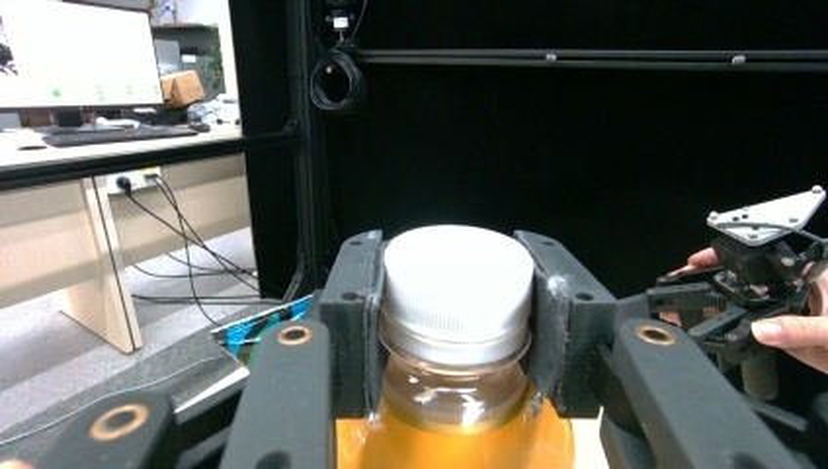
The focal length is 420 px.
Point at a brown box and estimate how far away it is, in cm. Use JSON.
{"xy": [182, 90], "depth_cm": 178.9}
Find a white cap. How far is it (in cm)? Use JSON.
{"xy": [432, 311], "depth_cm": 7.3}
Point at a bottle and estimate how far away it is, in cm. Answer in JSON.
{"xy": [463, 415], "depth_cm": 7.9}
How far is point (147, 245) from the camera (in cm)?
148.3
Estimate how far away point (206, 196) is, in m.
1.624
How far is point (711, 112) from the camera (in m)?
0.928
